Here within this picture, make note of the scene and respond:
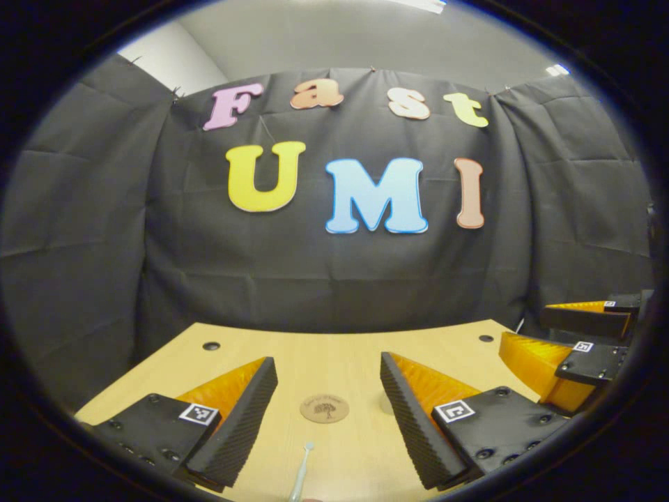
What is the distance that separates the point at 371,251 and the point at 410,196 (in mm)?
295

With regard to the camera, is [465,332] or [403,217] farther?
[403,217]

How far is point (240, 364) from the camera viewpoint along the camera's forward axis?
0.456 metres

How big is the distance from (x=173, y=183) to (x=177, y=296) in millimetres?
617

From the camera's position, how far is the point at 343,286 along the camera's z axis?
85.2cm

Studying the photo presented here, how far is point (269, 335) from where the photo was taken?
65.2 cm

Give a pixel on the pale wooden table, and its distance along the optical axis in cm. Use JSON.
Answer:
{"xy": [328, 348], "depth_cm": 59.2}

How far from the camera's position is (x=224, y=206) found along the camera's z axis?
2.730 feet

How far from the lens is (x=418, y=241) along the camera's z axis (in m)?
0.839

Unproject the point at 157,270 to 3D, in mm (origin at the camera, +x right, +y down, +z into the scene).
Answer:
(-860, 104, 826)

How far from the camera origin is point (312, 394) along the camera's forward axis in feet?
1.222

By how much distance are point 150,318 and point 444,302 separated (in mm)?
1461

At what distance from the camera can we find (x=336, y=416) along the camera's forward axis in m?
0.306

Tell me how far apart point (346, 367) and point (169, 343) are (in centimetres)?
52.7

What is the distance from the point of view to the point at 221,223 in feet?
2.739

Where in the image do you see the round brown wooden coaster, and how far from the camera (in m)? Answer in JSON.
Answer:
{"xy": [325, 409], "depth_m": 0.325}

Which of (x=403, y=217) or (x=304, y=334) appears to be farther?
(x=403, y=217)

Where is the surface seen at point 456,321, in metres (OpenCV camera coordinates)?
(0.554, 0.354, 0.851)

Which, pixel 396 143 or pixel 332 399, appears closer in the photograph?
pixel 332 399

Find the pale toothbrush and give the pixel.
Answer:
(303, 471)
